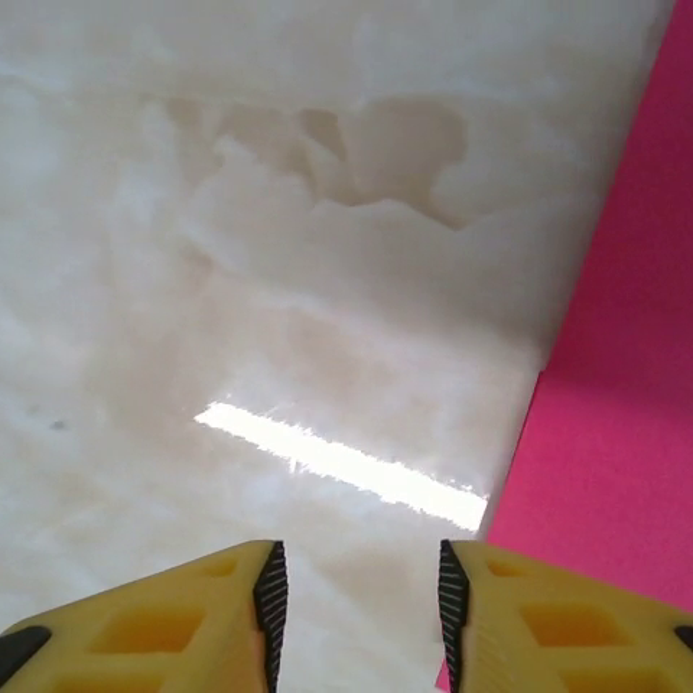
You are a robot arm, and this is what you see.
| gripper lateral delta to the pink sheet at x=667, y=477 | right: 7 cm |
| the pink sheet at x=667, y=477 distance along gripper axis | 4 cm |
